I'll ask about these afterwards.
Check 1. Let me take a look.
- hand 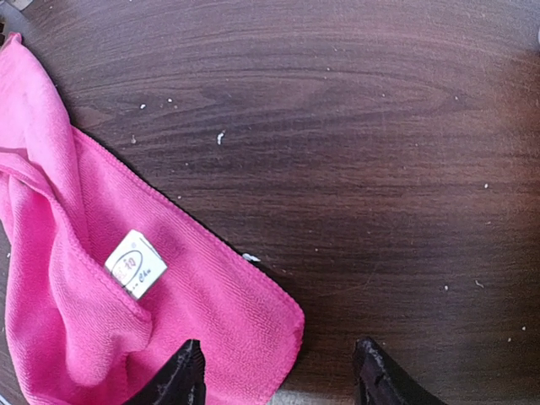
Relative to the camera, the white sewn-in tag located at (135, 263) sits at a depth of 0.12 meters.
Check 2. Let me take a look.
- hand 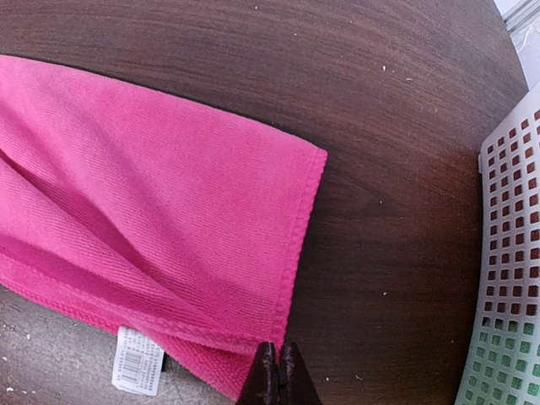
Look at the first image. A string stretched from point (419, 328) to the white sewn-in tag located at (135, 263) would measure 0.14 meters.
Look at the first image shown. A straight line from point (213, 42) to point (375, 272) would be 0.18 meters long.
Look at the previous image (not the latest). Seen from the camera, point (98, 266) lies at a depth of 0.12 meters.
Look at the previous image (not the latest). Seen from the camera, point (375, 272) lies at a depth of 0.13 meters.
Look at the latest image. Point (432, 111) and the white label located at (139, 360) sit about 0.25 meters from each other.
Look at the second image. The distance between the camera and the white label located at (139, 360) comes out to 0.12 meters.
